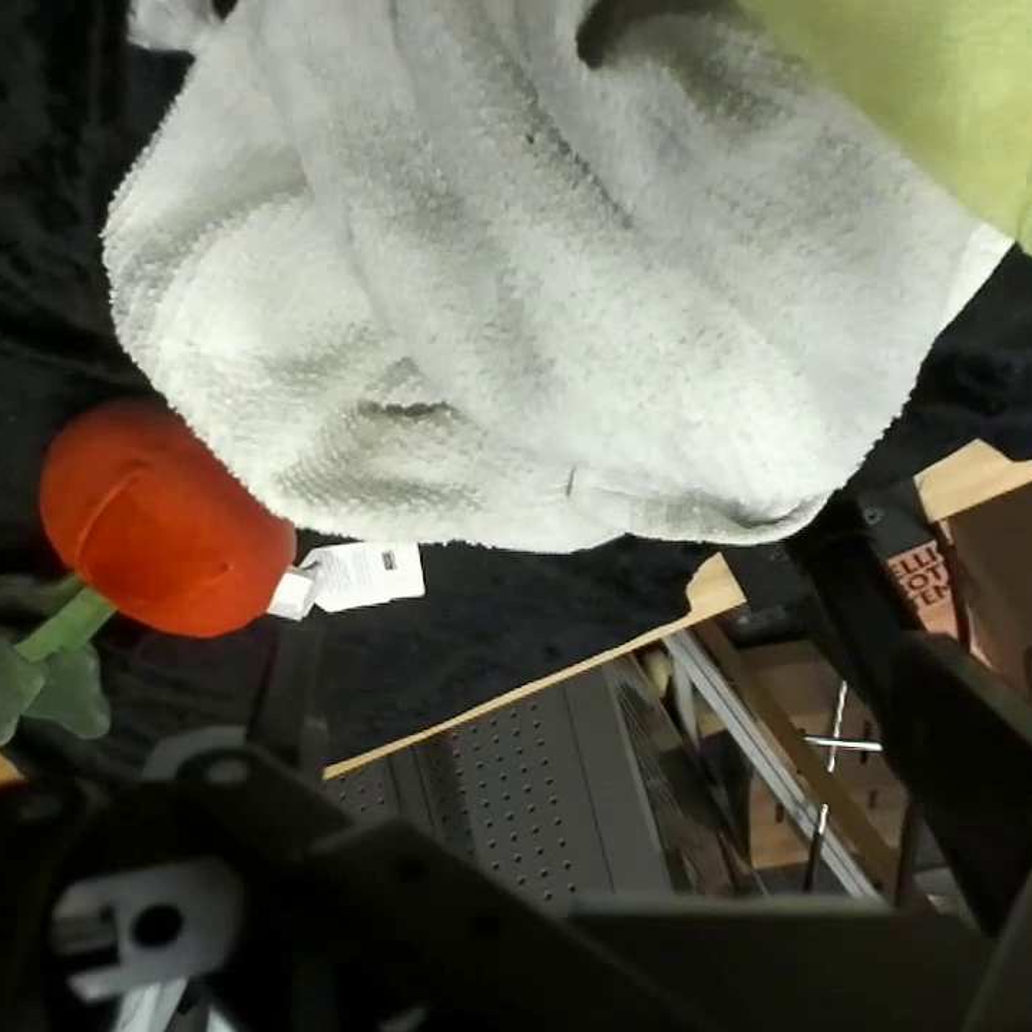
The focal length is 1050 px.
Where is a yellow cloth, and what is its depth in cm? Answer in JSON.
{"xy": [996, 80], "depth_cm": 18.0}
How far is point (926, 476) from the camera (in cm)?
39.4
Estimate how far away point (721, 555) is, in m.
0.422
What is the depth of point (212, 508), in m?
0.319
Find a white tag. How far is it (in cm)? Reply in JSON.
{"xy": [366, 571], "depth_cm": 41.6}
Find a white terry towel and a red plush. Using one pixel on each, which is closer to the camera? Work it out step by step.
White terry towel: at (538, 295), depth ≈ 24.6 cm
Red plush: at (168, 539), depth ≈ 31.8 cm
Depths: 24.6 < 31.8
Answer: white terry towel
